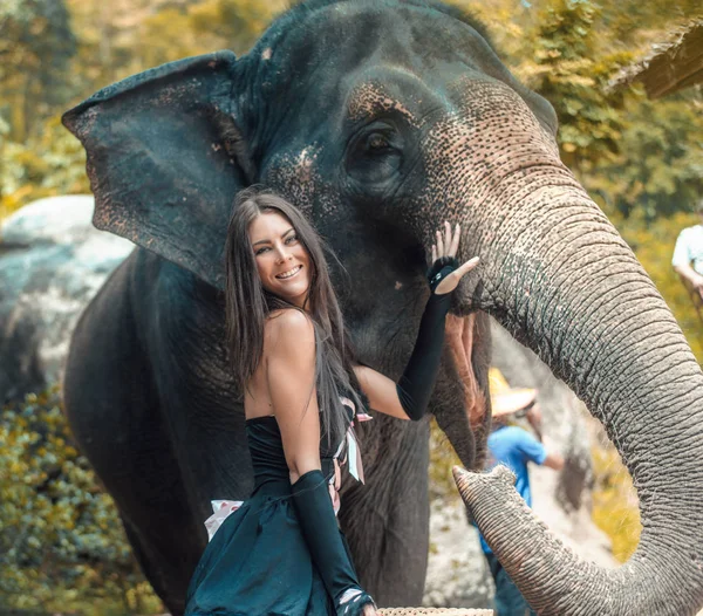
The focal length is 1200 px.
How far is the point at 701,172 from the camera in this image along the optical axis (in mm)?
5824

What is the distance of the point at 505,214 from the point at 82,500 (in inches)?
189

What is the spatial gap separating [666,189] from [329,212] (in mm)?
5709

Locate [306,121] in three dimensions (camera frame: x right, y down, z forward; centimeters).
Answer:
(-14, -57, 366)

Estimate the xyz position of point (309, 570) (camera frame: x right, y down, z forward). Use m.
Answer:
(-0.09, 0.57, 2.60)

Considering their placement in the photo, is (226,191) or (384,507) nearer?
(226,191)

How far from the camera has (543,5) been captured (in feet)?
14.4

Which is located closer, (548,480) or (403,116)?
(403,116)

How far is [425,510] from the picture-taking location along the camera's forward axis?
5047 mm

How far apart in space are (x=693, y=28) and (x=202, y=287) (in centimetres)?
189

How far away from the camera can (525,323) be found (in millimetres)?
3053

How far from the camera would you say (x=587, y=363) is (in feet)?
9.37

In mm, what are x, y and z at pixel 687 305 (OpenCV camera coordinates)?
(2229, -19, 7969)

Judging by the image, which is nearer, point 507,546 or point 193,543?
point 507,546

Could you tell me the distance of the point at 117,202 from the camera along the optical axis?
3916mm

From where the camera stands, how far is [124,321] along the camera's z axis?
4.89 metres

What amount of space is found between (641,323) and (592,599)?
655 millimetres

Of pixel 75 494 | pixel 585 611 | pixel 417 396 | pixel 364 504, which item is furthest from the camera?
pixel 75 494

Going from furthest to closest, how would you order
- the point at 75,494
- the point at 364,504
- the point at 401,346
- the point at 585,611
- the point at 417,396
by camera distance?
the point at 75,494, the point at 364,504, the point at 401,346, the point at 417,396, the point at 585,611

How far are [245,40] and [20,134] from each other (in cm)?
604

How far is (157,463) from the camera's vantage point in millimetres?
4902

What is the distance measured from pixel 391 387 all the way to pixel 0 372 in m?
5.84

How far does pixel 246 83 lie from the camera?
3930mm
